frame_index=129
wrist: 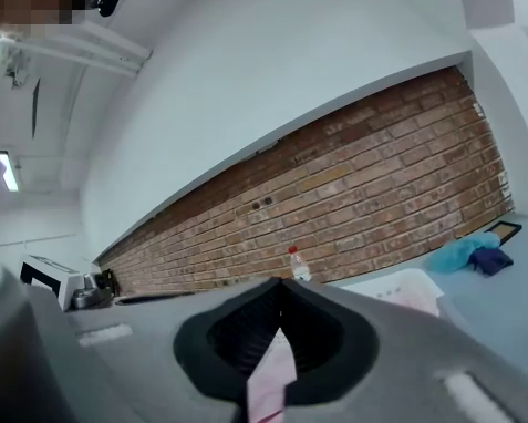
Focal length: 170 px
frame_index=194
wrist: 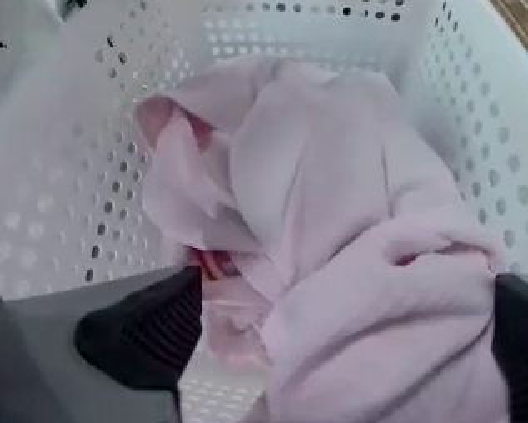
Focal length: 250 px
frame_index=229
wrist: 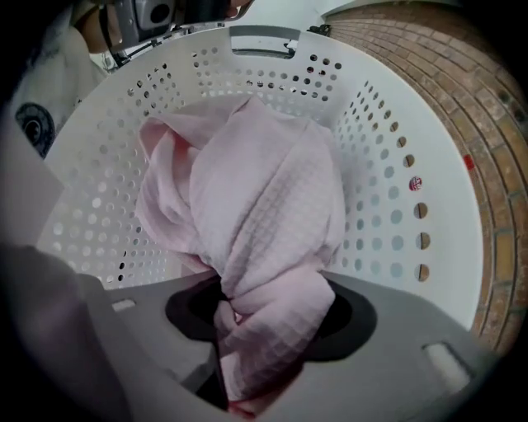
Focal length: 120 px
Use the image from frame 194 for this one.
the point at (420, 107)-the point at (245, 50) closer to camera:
The point at (420, 107)
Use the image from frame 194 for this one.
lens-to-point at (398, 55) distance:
0.19 metres
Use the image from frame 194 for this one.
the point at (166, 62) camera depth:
0.21 metres
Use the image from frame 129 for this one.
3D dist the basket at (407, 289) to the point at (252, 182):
0.72 metres
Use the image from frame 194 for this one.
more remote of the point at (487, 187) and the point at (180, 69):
The point at (180, 69)
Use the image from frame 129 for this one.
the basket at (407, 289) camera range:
0.20 metres
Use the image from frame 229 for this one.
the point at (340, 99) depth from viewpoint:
0.13 metres
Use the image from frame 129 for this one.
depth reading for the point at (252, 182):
0.80 metres
